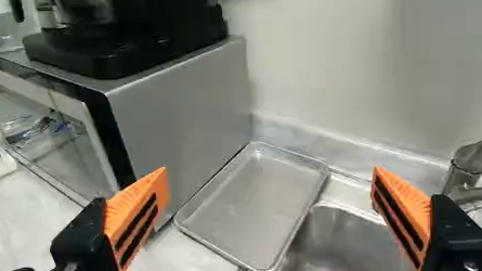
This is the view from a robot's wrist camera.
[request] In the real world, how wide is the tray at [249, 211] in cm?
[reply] Measured across, the tray at [249, 211] comes to 22.7 cm.
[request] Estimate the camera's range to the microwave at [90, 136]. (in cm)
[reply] In this image, the depth of the microwave at [90, 136] is roughly 35.3 cm.
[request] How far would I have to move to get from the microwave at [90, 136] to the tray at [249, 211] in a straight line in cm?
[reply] Taking depth into account, the microwave at [90, 136] and the tray at [249, 211] are 34.3 cm apart.
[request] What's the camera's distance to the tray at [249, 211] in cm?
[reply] The depth at the tray at [249, 211] is 55.9 cm.
